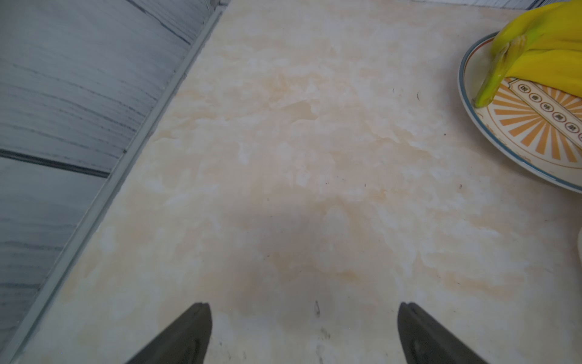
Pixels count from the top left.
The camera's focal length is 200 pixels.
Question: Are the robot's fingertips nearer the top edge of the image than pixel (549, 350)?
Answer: yes

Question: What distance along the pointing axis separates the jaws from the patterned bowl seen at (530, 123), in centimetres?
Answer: 15.0cm

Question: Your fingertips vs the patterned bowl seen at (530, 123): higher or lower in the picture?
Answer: lower

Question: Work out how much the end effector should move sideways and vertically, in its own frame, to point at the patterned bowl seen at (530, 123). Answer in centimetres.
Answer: right: 23.9cm, up: 5.0cm

